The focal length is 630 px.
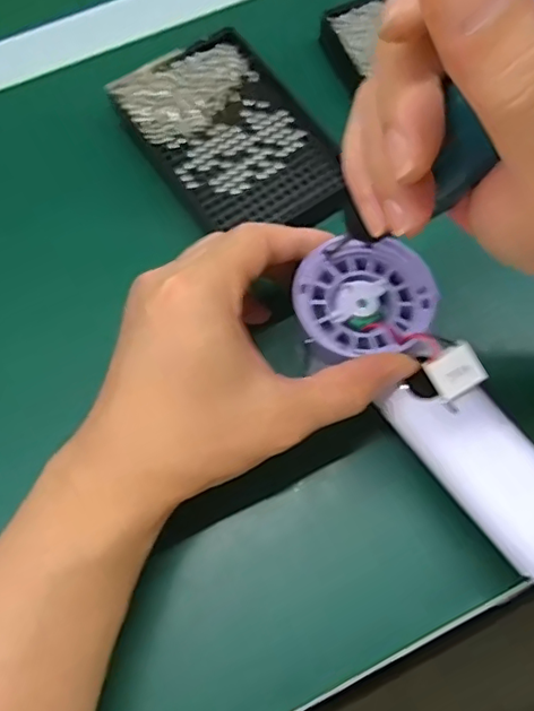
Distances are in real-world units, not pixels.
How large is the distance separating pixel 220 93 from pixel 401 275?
6.76 inches

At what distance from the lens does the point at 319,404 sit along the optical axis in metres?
0.256

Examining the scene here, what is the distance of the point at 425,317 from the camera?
0.935 ft

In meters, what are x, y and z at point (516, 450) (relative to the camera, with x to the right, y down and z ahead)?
(0.111, 0.042, 0.278)

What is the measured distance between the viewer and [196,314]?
0.777ft

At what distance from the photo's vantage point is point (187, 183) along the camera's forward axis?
14.10 inches

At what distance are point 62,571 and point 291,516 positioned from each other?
0.116 m

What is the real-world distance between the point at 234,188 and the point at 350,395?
15.8 centimetres

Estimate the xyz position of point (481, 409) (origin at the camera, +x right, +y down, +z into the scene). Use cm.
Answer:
(9.7, 2.5, 28.4)

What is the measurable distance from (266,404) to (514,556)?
12.8 cm

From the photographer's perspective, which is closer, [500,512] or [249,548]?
[500,512]

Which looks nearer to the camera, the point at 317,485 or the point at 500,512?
the point at 500,512

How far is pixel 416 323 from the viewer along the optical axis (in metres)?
0.287

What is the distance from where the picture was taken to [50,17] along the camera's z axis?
122.9 cm

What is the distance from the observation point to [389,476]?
31.2cm

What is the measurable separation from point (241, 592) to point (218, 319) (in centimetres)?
13.8

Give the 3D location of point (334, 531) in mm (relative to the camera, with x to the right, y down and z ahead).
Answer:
(33, 87, 310)

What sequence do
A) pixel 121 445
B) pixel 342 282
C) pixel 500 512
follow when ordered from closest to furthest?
pixel 121 445 < pixel 500 512 < pixel 342 282

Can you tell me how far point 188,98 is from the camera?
374 millimetres

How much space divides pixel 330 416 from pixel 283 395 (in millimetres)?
22

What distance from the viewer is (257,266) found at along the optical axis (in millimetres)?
262

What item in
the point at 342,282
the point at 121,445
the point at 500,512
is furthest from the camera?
the point at 342,282

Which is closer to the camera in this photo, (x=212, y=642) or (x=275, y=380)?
(x=275, y=380)
